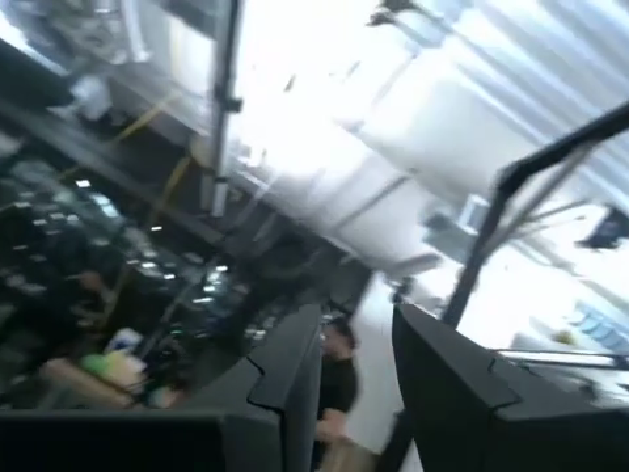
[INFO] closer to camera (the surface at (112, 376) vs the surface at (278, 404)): The surface at (278, 404)
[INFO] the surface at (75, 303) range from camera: 13.1 feet
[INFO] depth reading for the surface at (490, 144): 7.6 feet
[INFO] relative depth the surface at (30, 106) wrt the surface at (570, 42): 8.5 feet
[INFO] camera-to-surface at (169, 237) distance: 14.2 feet
